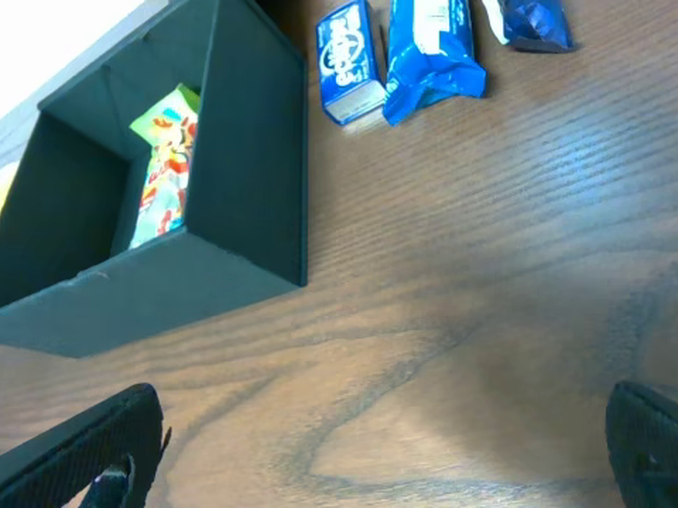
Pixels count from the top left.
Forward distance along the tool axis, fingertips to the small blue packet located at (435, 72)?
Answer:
17.0 centimetres
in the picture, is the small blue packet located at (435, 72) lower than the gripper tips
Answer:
no
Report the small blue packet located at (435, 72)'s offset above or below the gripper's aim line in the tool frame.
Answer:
up by 5.8 centimetres
